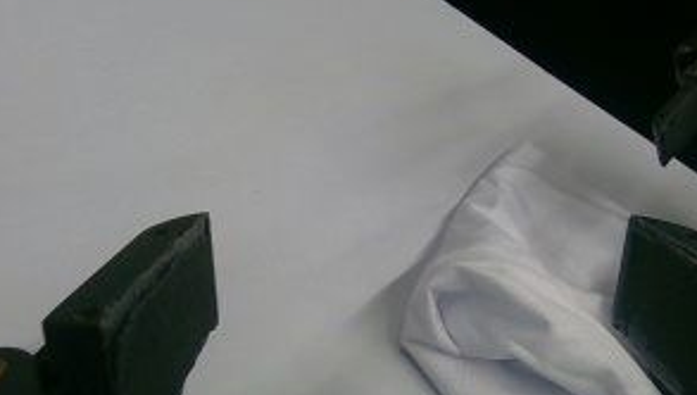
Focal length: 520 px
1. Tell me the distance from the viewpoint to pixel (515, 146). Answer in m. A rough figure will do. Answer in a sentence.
The estimated depth of pixel (515, 146) from the camera is 0.35 meters.
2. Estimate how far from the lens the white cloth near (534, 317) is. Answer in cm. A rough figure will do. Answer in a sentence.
The estimated depth of the white cloth near (534, 317) from the camera is 18 centimeters.
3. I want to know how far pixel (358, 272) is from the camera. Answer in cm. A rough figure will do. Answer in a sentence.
Pixel (358, 272) has a depth from the camera of 21 centimeters.
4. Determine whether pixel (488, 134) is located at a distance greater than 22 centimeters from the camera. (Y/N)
Y.
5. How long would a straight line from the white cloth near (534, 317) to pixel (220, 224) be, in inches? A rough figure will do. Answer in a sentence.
The straight-line distance between the white cloth near (534, 317) and pixel (220, 224) is 5 inches.
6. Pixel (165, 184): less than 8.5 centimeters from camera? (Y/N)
N.
